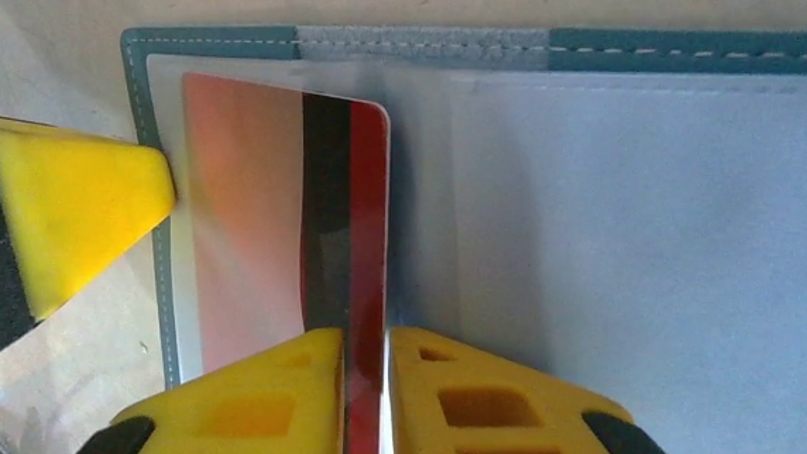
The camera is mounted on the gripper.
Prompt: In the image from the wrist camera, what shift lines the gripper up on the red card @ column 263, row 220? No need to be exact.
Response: 2 centimetres left and 1 centimetre up

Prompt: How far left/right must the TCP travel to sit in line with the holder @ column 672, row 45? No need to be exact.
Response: 3 centimetres right

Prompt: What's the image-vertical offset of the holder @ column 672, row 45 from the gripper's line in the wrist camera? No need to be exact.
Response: 6 centimetres up

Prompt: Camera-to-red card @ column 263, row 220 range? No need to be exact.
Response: 11 centimetres

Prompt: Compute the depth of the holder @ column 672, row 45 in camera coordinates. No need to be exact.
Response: 6 centimetres

